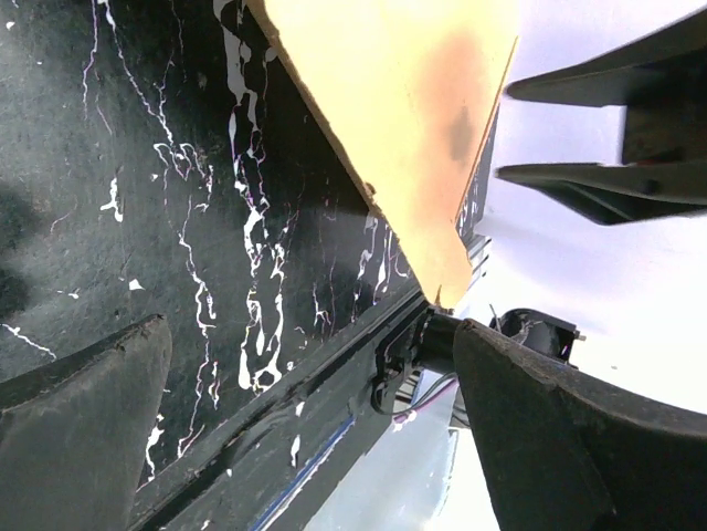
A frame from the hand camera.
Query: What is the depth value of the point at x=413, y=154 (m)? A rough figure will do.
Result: 0.24 meters
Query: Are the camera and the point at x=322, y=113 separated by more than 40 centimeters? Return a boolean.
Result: false
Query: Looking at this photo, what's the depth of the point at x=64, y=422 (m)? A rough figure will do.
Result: 0.08 meters
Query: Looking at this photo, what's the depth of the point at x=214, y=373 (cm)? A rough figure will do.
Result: 24 centimeters
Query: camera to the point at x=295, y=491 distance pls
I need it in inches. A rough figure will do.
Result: 14 inches
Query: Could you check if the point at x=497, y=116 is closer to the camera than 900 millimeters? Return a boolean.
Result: true
